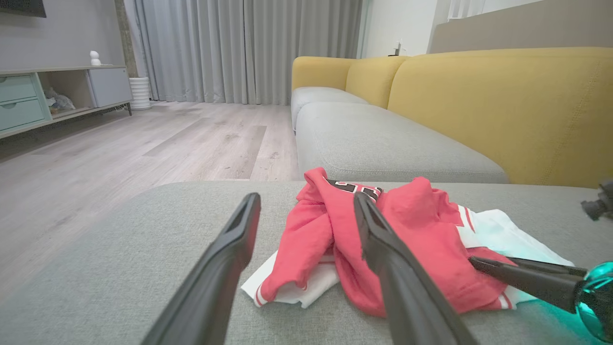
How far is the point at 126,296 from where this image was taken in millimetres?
205

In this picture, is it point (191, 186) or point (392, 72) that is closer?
point (191, 186)

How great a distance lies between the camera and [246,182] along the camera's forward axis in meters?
0.409

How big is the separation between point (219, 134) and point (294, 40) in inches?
81.77

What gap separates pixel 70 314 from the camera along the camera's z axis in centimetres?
18.9

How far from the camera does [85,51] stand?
7.058 feet

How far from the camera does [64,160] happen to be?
1343mm

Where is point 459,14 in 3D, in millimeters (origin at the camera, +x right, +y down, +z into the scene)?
(1016, -1128, 1499)

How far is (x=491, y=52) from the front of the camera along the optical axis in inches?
33.17

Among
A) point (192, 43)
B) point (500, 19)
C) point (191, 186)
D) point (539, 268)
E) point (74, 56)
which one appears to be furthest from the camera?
point (192, 43)

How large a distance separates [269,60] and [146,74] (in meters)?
1.740

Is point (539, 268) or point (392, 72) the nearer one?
point (539, 268)

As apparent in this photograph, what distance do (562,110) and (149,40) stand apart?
4.104 meters

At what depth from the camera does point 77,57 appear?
6.793 feet

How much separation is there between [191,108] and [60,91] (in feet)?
4.266

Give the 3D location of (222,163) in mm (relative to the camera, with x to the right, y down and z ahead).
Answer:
(-511, -119, 1414)

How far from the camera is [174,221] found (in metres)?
0.301

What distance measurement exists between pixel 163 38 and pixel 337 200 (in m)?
3.948

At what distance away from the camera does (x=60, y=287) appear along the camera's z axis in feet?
0.696

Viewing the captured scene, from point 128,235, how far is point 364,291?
280 millimetres

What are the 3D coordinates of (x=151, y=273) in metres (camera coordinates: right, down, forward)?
(-0.155, 0.090, 0.228)

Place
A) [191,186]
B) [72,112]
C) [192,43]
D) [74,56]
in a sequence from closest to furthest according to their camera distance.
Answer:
[191,186], [72,112], [74,56], [192,43]

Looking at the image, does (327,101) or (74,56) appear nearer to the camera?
(327,101)
